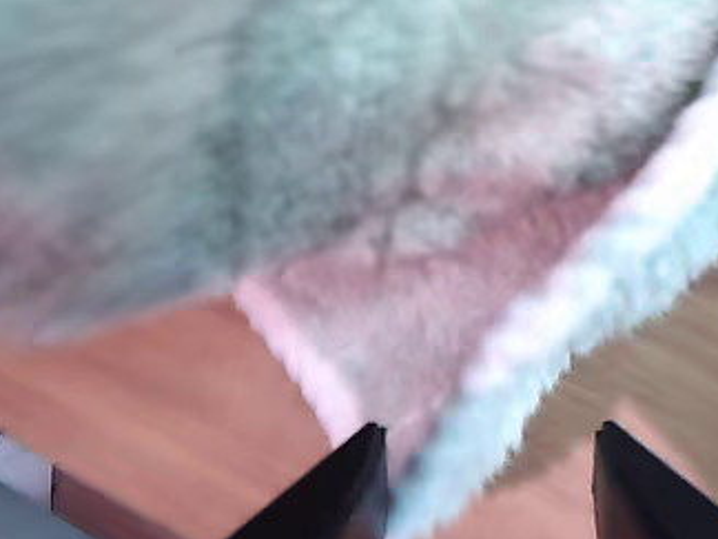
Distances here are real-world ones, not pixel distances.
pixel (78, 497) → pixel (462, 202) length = 14 centimeters
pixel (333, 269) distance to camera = 18 centimeters
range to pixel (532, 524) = 17 centimeters
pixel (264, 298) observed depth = 19 centimeters
